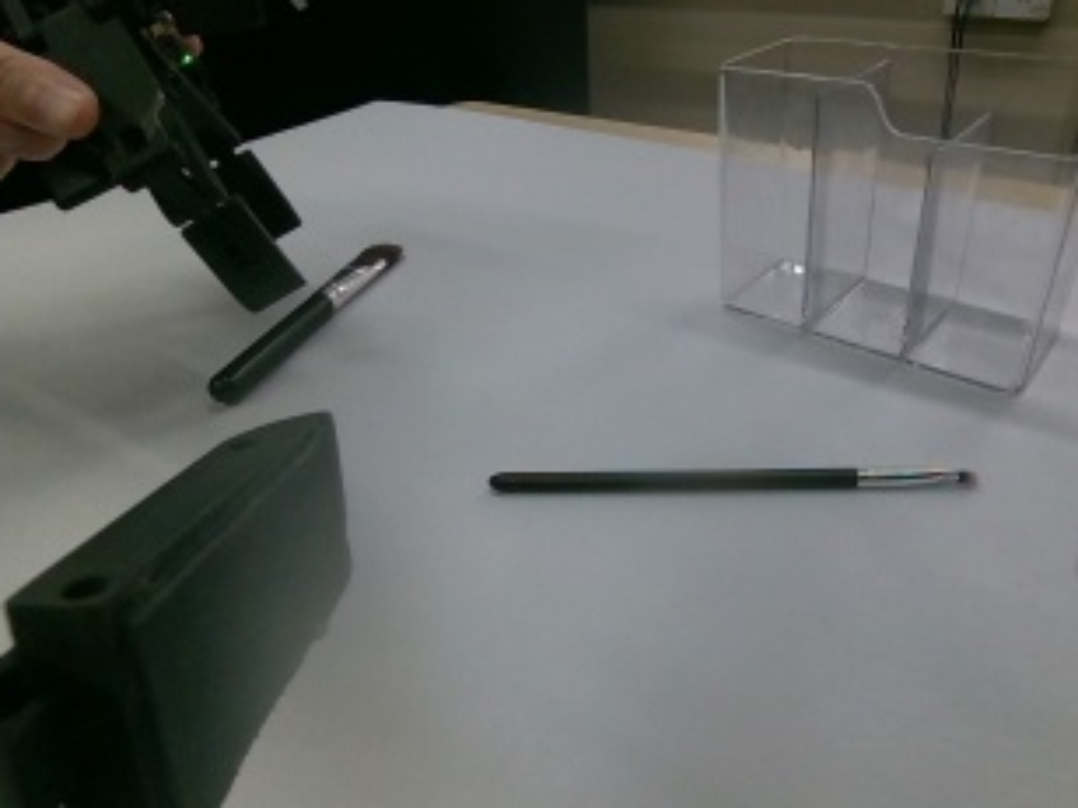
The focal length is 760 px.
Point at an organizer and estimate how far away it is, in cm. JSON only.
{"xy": [915, 155], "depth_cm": 24.4}
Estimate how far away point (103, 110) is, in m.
0.236
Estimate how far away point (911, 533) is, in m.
0.215
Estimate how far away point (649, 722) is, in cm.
17.3
